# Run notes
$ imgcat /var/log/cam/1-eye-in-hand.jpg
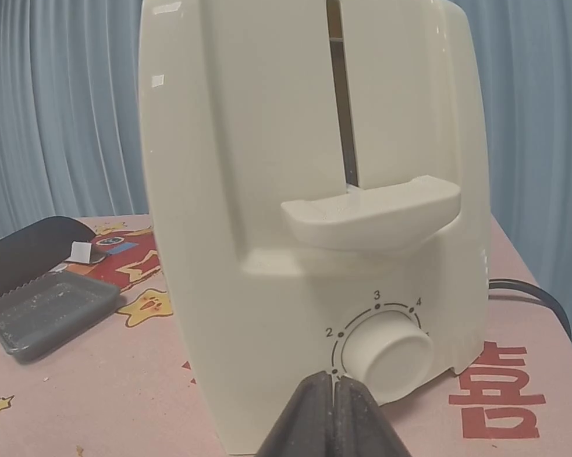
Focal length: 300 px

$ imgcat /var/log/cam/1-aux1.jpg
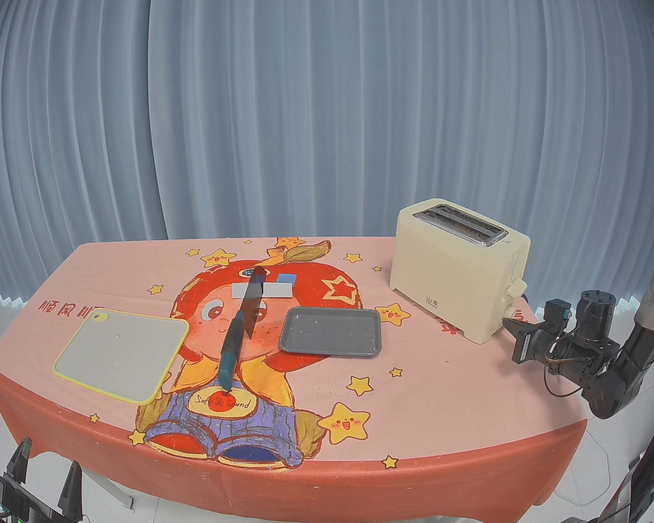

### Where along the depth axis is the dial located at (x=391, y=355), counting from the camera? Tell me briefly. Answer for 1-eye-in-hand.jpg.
Estimated at 3.4 in.

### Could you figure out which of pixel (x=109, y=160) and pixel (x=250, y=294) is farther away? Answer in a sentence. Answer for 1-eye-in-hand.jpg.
The more distant is pixel (x=109, y=160).

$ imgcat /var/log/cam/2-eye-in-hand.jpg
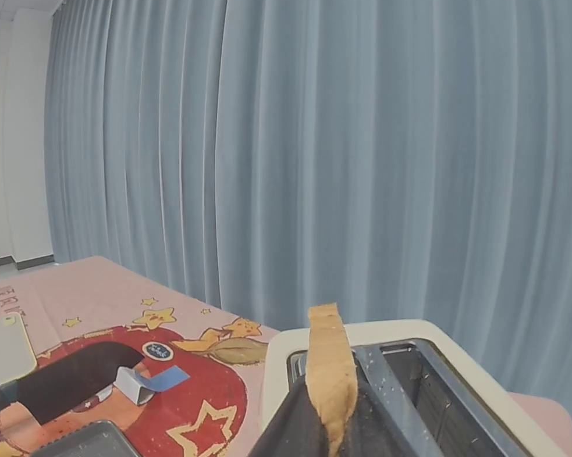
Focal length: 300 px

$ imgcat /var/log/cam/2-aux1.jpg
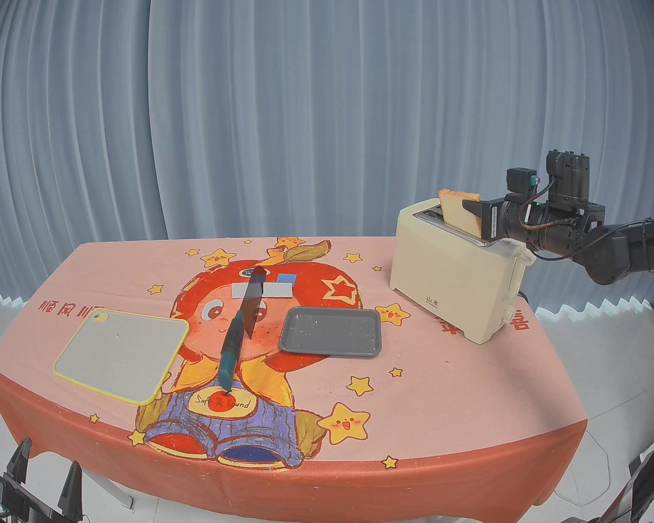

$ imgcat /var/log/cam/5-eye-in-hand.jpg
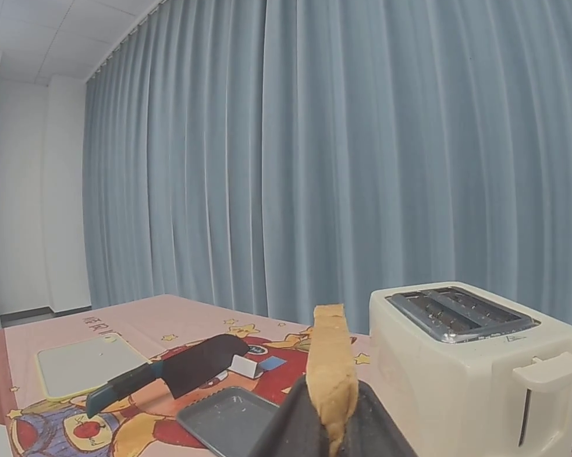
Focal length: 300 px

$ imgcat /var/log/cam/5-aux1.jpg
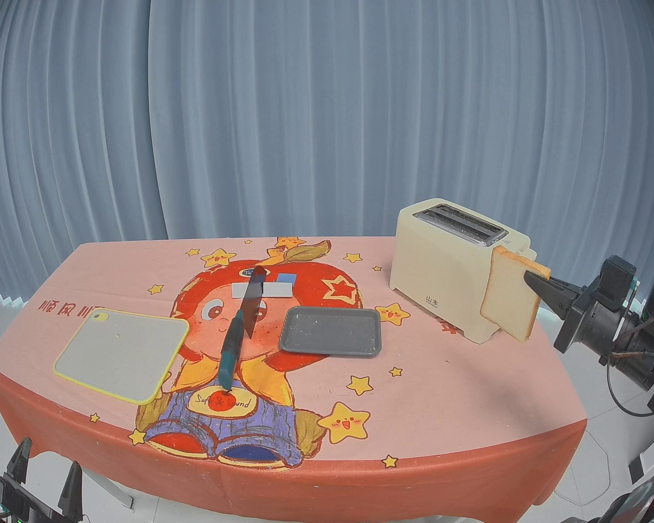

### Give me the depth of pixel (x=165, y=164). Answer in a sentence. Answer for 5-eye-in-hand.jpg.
The camera is 79.6 in from pixel (x=165, y=164).

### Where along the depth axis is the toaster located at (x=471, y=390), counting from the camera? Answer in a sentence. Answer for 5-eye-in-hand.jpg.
I'd estimate 5.8 in.

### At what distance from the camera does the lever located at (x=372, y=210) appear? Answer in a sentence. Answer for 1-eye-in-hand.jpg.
That's 2.7 in.

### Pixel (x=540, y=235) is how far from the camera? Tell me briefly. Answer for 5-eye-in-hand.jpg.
Maybe 29.3 in.

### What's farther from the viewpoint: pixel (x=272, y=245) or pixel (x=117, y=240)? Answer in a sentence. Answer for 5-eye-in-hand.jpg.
I'd go with pixel (x=117, y=240).

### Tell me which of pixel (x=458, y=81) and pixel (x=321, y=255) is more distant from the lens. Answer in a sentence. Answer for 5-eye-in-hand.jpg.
Pixel (x=321, y=255) lies farther out.

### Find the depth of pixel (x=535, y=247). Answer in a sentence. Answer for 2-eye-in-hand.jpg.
I'd estimate 25.3 in.

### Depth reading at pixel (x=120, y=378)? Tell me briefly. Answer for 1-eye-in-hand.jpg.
Depth: 6.2 in.

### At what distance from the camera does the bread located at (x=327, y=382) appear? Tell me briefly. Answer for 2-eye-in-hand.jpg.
Around 2.8 in.

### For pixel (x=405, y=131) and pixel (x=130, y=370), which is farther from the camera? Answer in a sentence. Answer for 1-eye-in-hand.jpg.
It would be pixel (x=130, y=370).

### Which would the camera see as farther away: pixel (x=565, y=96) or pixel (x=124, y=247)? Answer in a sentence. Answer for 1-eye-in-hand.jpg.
Pixel (x=565, y=96) is further.

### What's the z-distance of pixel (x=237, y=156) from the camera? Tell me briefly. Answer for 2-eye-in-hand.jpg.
45.6 in, roughly.

